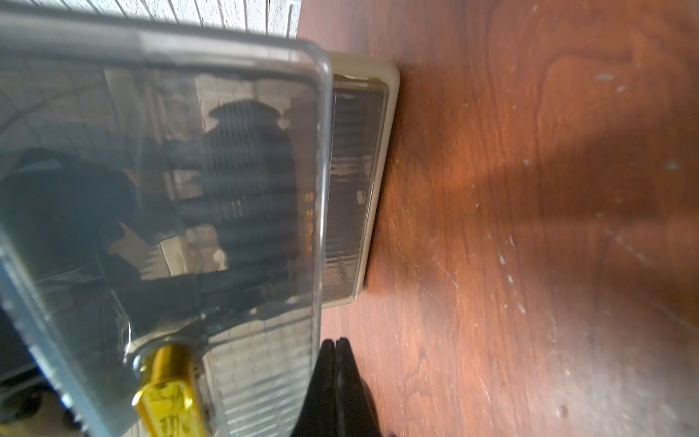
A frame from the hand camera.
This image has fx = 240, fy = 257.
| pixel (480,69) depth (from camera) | 101 mm |
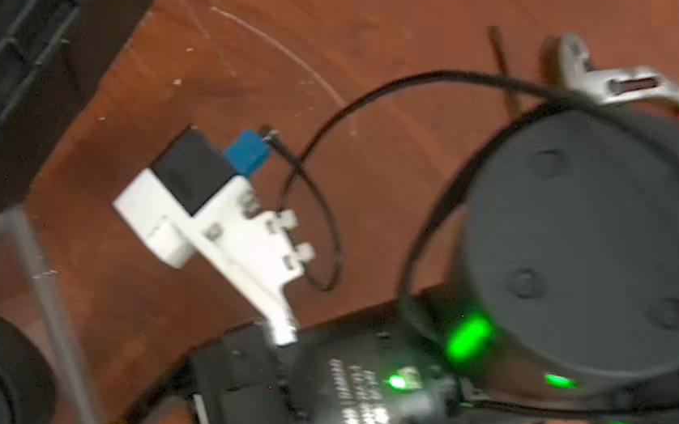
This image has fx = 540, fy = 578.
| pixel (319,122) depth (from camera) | 365 mm |
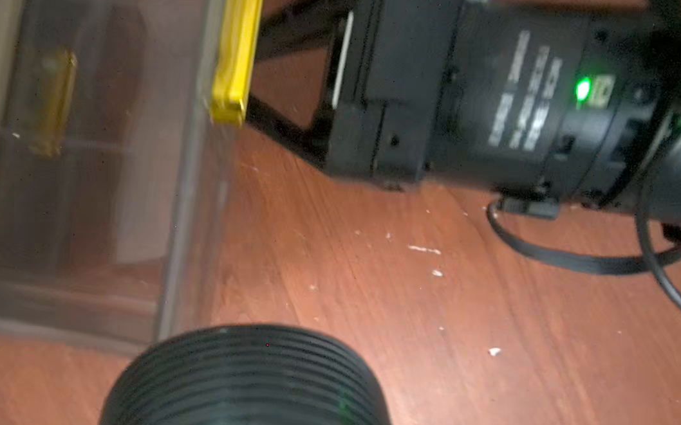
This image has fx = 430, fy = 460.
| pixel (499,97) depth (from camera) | 153 mm |
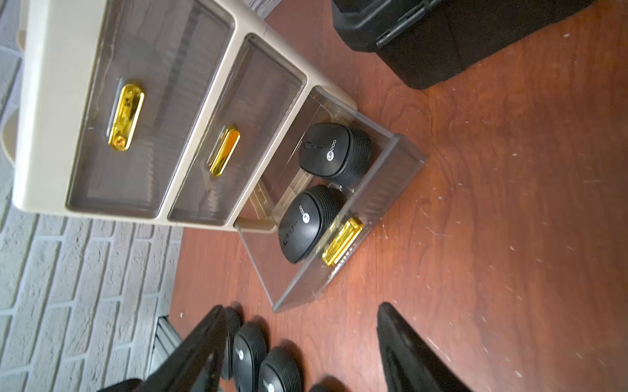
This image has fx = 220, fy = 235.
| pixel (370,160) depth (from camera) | 227 mm |
